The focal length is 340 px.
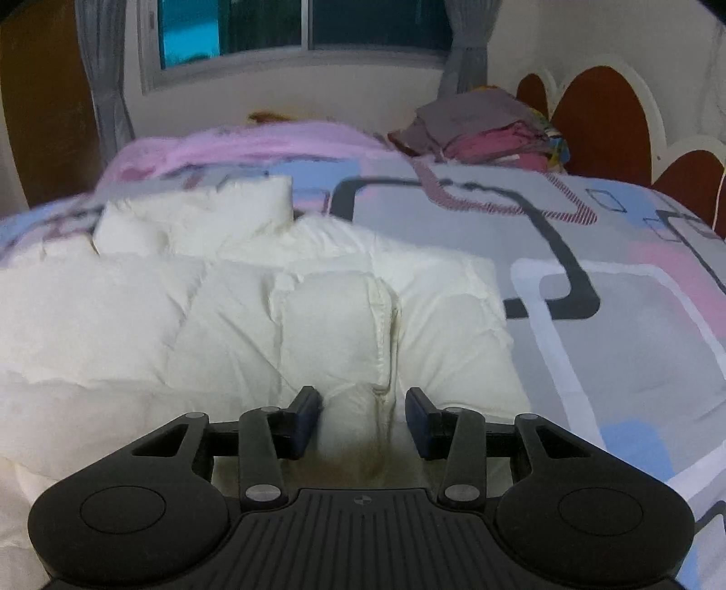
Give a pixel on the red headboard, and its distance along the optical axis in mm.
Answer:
(603, 118), 888 mm

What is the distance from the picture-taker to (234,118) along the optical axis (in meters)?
1.429

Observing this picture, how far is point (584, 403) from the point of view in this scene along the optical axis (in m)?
0.180

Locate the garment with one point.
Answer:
(354, 327)

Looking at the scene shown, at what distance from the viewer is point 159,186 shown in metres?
0.417

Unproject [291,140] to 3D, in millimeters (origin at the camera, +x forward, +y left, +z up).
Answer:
(580, 141, 332)

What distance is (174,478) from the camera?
54 millimetres

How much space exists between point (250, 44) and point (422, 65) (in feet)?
2.916

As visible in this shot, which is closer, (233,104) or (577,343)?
(577,343)

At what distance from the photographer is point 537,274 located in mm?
275

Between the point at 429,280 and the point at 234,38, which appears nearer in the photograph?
the point at 429,280

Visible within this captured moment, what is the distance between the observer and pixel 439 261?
7.17 inches

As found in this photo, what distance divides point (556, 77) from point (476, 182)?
136.8 cm

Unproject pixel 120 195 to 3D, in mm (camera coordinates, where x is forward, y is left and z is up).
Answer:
(404, 381, 184)

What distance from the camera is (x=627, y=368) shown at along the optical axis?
198 millimetres

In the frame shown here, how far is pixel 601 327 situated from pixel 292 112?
1.689 m

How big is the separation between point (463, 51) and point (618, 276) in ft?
5.323

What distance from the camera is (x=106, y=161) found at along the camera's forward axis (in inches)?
50.34
